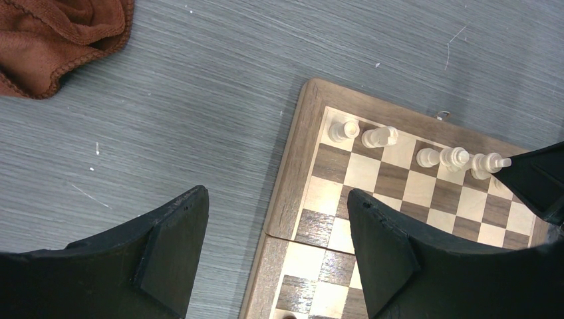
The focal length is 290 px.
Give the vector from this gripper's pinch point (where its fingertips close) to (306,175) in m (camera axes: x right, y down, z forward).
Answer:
(0.023, -0.005, 0.100)

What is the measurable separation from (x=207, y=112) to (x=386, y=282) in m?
0.211

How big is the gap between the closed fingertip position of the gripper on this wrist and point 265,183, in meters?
0.120

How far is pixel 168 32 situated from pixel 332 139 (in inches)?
6.81

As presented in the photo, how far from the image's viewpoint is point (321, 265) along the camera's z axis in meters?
0.251

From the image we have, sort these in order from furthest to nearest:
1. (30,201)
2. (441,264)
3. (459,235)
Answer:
1. (459,235)
2. (30,201)
3. (441,264)

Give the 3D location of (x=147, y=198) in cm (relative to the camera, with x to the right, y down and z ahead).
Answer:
(-11.7, 3.2, 24.8)

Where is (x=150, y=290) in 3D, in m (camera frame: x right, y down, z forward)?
(-0.039, 0.038, 0.084)

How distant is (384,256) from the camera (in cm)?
9.5

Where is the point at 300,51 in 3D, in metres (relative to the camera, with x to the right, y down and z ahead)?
(0.017, -0.106, 0.275)

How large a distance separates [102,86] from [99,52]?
0.032 metres

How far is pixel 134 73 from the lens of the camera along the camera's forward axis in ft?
0.809

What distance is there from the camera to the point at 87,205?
0.239 m

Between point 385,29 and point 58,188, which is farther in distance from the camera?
point 385,29

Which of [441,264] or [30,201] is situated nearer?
[441,264]

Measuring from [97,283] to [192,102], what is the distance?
21.5 centimetres

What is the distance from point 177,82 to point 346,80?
0.159m

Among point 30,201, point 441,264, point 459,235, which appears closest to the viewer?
point 441,264

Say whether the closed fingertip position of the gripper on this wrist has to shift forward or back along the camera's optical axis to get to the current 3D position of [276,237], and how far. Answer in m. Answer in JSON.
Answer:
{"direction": "forward", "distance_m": 0.095}

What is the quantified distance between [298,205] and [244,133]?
82mm

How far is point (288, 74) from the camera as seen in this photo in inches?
10.74

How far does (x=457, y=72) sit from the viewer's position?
12.19 inches

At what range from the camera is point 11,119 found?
22.9 centimetres

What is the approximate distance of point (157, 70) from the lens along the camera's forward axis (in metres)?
0.250

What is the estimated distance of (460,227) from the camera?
279mm

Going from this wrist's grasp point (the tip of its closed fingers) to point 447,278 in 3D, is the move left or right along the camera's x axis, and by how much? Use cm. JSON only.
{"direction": "right", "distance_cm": 3.7}

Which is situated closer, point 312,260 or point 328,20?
point 312,260
